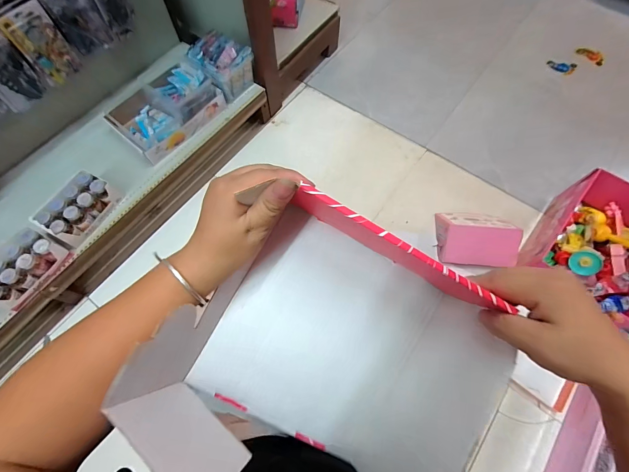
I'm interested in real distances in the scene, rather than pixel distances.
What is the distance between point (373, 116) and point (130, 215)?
0.981m

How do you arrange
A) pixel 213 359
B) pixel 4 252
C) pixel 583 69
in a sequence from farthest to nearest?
pixel 583 69
pixel 4 252
pixel 213 359

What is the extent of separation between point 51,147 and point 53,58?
1.104 feet

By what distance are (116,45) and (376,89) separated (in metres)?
1.000

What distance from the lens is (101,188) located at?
3.020 ft

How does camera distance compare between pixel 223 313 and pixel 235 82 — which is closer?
pixel 223 313

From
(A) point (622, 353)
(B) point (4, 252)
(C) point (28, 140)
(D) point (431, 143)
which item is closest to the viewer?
(A) point (622, 353)

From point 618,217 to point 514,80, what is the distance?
2.816 feet

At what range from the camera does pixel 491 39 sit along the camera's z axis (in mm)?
1558

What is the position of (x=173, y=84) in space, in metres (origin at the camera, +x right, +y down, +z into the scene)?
(-0.489, -0.522, 1.082)

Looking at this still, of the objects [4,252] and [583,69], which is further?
[583,69]

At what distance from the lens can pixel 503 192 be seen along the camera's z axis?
47.89 inches

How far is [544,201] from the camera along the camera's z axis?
122.2 centimetres

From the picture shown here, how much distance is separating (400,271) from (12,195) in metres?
1.267

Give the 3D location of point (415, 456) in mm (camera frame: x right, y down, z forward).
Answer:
(86, 189, 278)

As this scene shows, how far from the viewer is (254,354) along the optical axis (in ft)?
0.987

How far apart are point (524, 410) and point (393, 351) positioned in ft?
2.901

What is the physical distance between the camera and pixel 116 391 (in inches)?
8.12

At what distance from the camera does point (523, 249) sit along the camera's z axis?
1117mm

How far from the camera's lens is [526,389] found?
0.955m

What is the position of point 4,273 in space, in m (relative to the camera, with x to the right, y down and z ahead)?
(-0.795, 0.097, 0.794)

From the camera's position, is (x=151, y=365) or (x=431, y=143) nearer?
(x=151, y=365)

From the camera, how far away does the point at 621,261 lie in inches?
36.54
